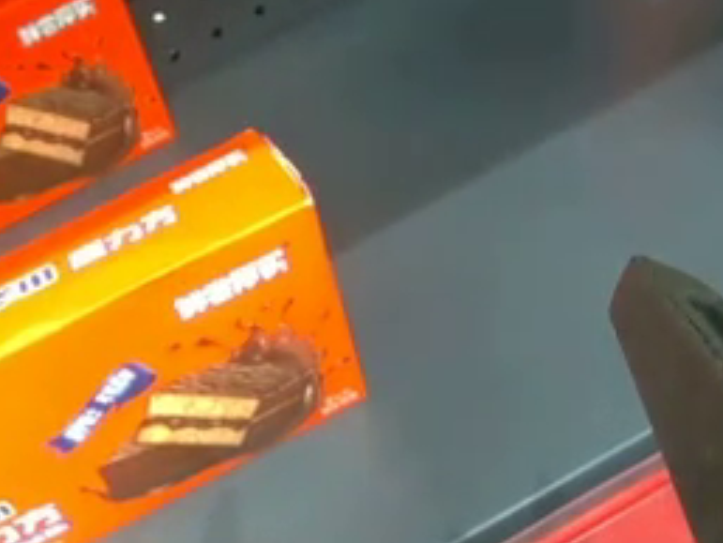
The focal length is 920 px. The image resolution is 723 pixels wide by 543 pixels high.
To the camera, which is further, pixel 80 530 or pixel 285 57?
pixel 285 57

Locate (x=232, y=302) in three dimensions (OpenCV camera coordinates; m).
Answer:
(-0.037, 0.009, 0.264)

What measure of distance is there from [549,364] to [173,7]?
25.6 cm

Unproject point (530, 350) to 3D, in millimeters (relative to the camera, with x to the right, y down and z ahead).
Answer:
(57, 28, 337)

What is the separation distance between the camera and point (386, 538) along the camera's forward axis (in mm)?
295

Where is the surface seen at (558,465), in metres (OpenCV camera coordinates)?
(0.061, 0.062, 0.306)

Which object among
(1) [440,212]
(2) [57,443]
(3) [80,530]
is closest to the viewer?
(2) [57,443]

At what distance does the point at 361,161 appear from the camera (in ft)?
1.369

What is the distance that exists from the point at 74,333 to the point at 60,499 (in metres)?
0.072

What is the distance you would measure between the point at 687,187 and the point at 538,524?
0.504 ft

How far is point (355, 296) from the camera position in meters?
0.365

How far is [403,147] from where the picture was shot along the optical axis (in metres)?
0.418

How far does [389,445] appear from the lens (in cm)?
31.9

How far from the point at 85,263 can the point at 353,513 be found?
0.122m

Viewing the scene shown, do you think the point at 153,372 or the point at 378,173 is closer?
the point at 153,372

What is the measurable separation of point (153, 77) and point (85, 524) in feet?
0.710

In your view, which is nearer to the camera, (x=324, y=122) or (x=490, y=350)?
(x=490, y=350)

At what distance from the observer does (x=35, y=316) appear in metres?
0.240

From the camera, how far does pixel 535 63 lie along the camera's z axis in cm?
44.0

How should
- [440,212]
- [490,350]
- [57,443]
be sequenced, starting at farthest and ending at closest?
[440,212], [490,350], [57,443]

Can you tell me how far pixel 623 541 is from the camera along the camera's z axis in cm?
30.0

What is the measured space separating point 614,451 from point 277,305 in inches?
4.65

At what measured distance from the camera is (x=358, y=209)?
39.7cm
